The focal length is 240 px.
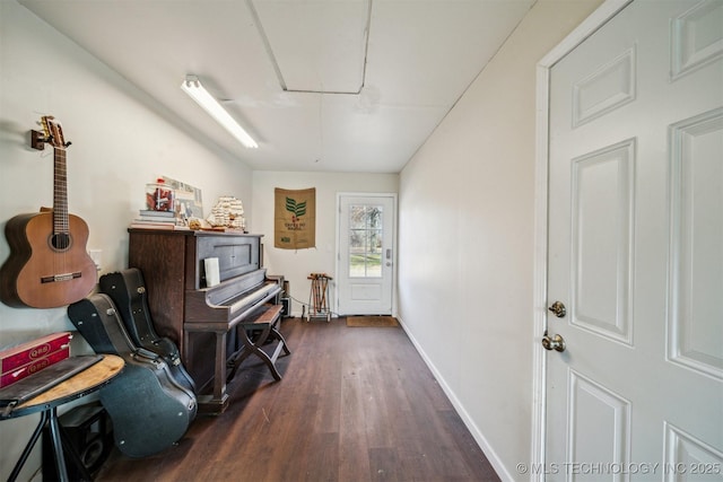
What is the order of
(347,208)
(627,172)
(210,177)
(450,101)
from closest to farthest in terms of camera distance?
1. (627,172)
2. (450,101)
3. (210,177)
4. (347,208)

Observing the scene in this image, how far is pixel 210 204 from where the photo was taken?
9.50 feet

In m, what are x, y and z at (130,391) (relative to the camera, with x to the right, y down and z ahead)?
(-1.35, 0.88, 1.43)

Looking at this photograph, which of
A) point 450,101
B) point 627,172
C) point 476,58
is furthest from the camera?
point 450,101

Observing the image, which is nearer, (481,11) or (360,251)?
(481,11)

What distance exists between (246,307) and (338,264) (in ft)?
6.98

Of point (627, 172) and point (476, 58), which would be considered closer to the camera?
point (627, 172)

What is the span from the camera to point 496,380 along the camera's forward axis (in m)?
1.45

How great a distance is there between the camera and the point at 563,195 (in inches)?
40.5

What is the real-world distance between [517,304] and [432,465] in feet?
3.67

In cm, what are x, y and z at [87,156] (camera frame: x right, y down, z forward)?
(-172, -53, 153)

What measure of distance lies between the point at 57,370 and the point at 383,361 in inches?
95.2

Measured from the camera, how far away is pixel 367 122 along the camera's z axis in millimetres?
2381

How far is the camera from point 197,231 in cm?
186

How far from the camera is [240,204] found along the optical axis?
9.47 feet

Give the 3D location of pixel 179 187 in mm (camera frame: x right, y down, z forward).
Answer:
(-1747, -509, 2338)

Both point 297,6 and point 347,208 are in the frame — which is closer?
point 297,6

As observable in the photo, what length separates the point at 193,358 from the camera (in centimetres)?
199

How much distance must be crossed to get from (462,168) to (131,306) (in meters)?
2.57

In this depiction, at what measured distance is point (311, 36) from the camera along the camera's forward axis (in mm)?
1389

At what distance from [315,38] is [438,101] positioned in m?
1.08

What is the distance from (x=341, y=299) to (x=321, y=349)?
129 cm

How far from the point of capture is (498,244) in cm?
144
